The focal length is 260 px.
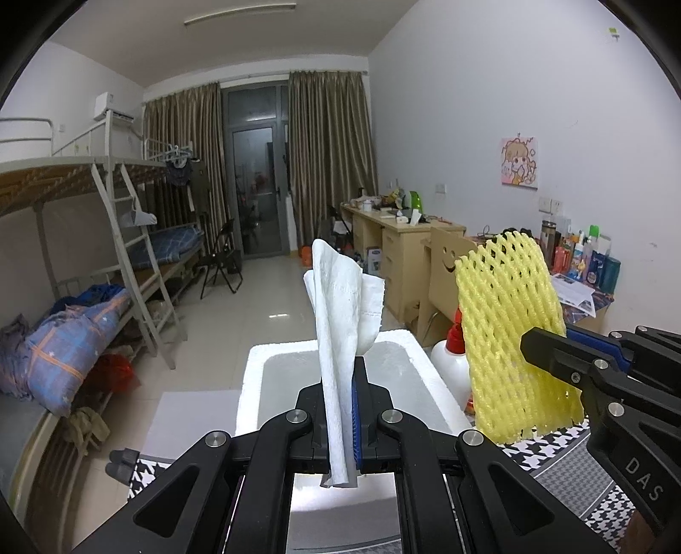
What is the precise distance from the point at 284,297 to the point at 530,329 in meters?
2.492

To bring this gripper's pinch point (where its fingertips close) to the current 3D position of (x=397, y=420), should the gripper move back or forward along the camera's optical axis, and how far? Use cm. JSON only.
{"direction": "back", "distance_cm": 5.3}

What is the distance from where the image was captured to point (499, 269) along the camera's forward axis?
127mm

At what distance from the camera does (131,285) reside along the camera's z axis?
134.0 centimetres

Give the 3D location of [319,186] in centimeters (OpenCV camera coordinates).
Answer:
(-31.3, -151.1, 336.8)

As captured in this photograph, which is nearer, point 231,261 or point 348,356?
point 348,356

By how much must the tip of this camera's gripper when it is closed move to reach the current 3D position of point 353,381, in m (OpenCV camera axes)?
(0.005, -0.001, -0.029)

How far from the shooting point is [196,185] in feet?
8.752

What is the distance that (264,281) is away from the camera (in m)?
2.892

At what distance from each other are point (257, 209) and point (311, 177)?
0.903 metres

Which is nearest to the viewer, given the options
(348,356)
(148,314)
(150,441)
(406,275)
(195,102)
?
(348,356)

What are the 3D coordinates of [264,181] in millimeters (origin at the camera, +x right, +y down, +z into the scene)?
(-1109, -1637, 3355)

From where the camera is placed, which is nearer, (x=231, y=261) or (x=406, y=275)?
(x=406, y=275)

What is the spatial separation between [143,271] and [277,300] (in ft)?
4.856

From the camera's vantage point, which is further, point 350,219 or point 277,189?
point 277,189

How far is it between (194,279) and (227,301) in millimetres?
975

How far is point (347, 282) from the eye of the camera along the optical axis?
0.134 meters

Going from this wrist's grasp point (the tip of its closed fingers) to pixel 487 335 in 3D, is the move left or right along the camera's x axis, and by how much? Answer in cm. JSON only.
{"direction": "right", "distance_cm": 7.6}

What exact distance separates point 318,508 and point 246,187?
12.696 ft

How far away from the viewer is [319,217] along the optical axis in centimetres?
351.1

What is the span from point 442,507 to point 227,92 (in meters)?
4.238

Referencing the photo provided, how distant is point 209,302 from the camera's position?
246.2 centimetres

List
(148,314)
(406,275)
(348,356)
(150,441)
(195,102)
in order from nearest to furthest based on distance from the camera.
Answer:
(348,356) < (150,441) < (148,314) < (406,275) < (195,102)

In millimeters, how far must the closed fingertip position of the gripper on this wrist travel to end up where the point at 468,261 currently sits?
96

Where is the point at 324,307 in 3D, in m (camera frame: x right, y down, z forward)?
(-0.008, 0.004, 0.107)

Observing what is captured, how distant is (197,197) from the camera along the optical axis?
2.736 meters

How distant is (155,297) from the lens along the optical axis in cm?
208.8
